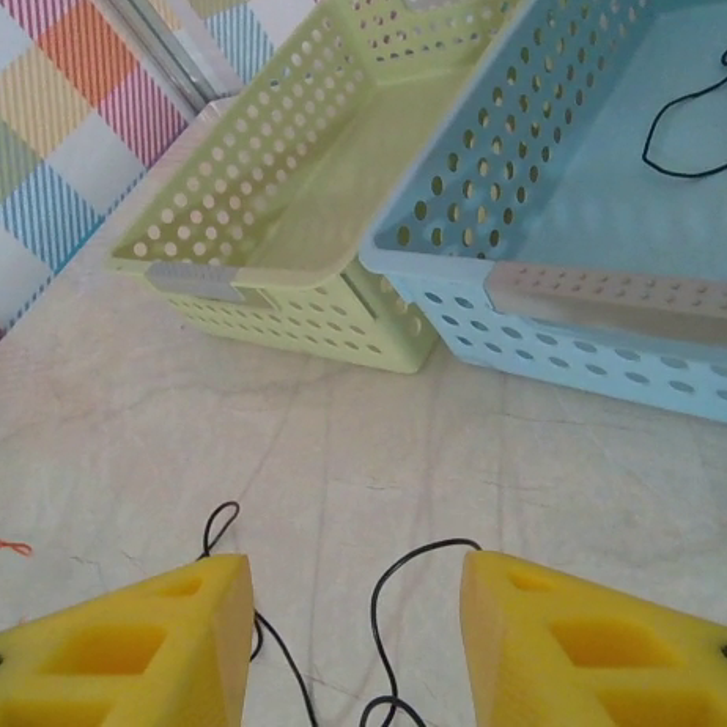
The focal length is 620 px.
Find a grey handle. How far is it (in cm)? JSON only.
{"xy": [724, 313], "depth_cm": 14.7}
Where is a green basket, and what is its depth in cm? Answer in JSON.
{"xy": [246, 239], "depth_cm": 44.7}
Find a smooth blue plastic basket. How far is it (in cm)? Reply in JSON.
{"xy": [669, 334], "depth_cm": 16.3}
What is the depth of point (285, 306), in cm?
30.0
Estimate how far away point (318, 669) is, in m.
0.236
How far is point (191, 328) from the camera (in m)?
0.440
